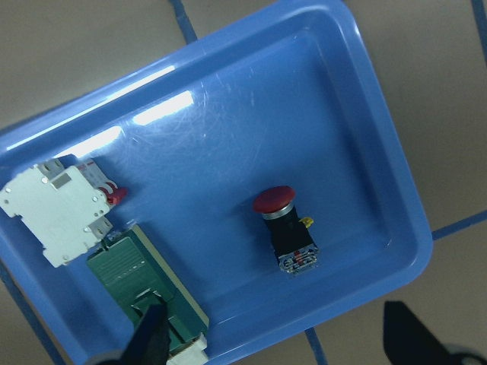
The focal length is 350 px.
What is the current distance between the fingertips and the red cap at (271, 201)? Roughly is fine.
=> 14 cm
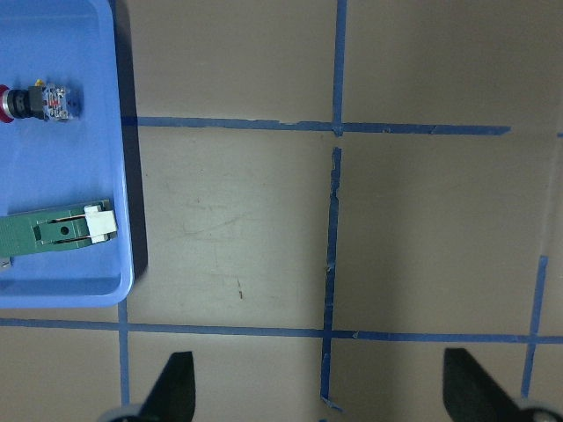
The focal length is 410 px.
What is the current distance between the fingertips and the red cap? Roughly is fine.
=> 42 cm
